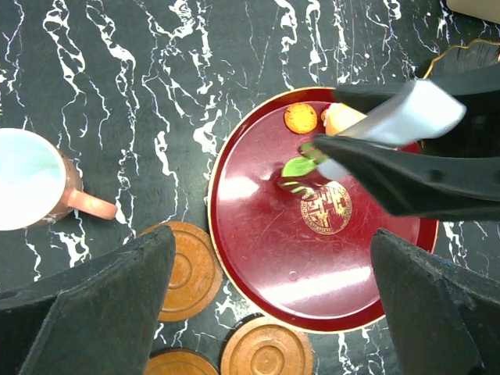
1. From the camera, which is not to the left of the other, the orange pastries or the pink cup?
the orange pastries
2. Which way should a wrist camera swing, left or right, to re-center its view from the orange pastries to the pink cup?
left
